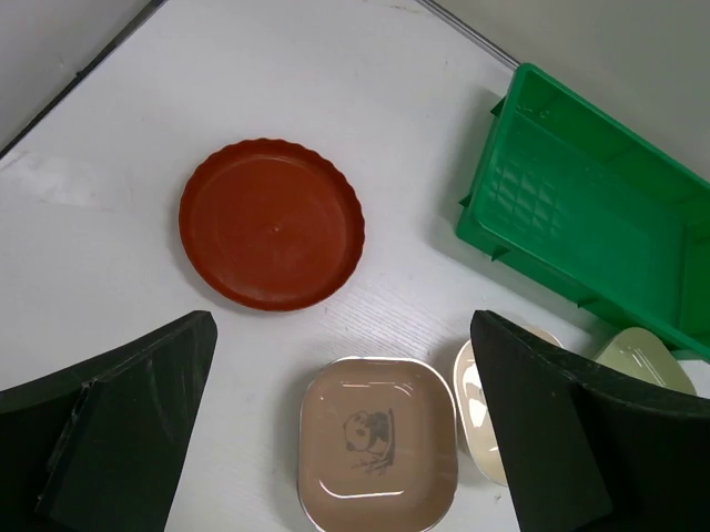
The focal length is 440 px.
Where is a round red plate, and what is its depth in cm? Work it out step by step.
Position in the image: (272, 224)
Edges: (180, 224), (363, 224)
Span in the image = 363 - 180 = 183 px
Real span: about 17.2 cm
Depth = focal length * real span / span in the image = 440 * 17.2 / 183 = 41.4 cm
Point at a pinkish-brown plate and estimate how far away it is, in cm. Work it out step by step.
Position in the image: (378, 468)
Edges: (301, 444), (455, 444)
Span in the image = 455 - 301 = 154 px
Real span: about 13.7 cm
Depth = focal length * real span / span in the image = 440 * 13.7 / 154 = 39.1 cm
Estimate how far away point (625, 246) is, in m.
0.565
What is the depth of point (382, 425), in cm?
39.9
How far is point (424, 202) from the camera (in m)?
0.485
